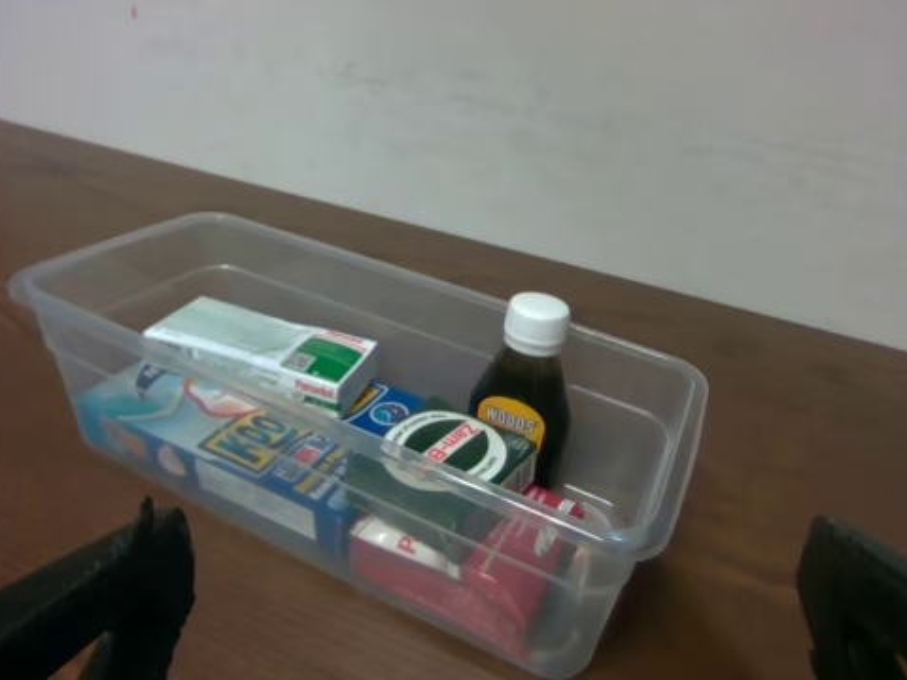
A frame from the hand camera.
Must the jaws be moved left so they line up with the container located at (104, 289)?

yep

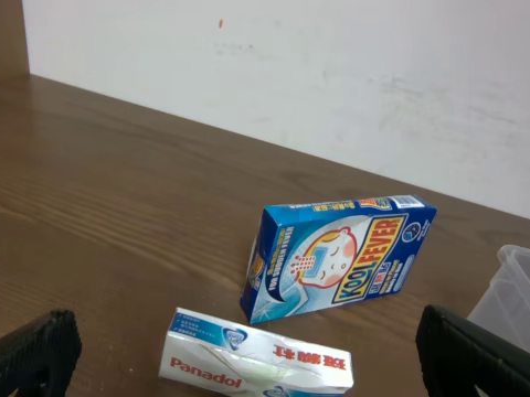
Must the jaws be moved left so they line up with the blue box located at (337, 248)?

nope

